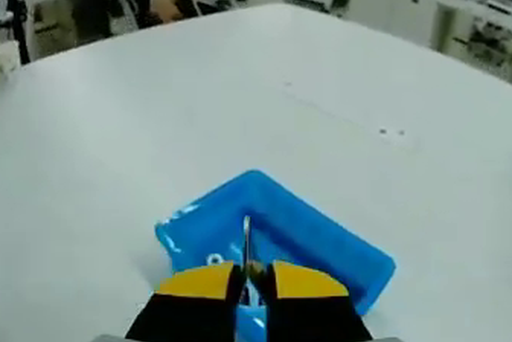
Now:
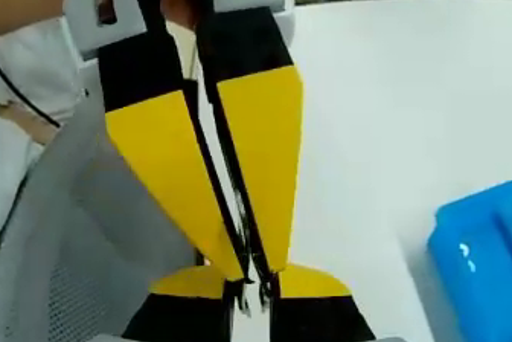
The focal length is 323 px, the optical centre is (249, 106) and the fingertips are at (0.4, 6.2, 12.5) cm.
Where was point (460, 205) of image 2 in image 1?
[189, 211]
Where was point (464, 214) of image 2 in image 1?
[203, 218]
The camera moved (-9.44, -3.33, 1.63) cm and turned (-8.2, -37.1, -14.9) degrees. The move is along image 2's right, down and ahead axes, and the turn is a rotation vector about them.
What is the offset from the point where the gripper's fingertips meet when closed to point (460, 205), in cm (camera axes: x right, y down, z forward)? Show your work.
In image 1: (189, 211)
Lens distortion: too large to triangulate
Depth by eye: about 24.8 cm
Right of the camera: about 20.0 cm
Down from the camera: about 9.3 cm
Offset = (right, down, depth) - fingertips = (20.0, 9.3, 24.8) - (0.4, 6.2, 12.5) = (19.6, 3.1, 12.3) cm
Between the fingers? no
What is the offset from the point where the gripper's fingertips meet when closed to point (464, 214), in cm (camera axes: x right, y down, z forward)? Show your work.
In image 1: (203, 218)
Lens distortion: too large to triangulate
Depth by eye: about 25.8 cm
Right of the camera: about 21.4 cm
Down from the camera: about 10.8 cm
Offset = (right, down, depth) - fingertips = (21.4, 10.8, 25.8) - (0.4, 6.2, 12.5) = (21.0, 4.6, 13.3) cm
Between the fingers? no
